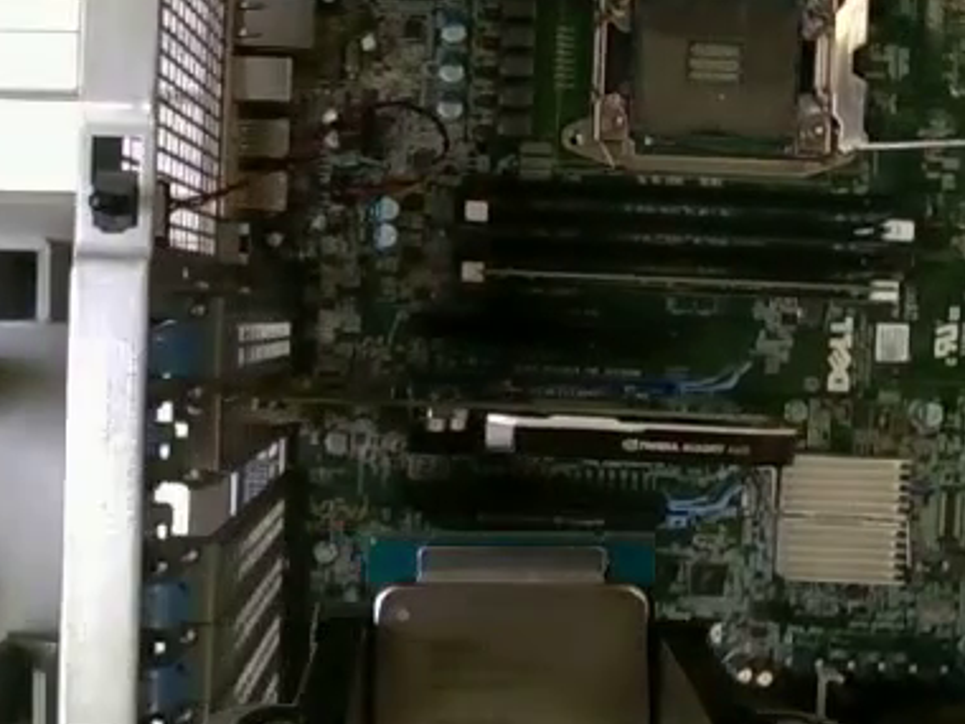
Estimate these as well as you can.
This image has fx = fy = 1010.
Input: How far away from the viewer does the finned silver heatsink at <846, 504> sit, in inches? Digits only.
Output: 13.8
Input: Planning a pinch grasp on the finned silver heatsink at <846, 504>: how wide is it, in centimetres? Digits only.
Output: 4.6
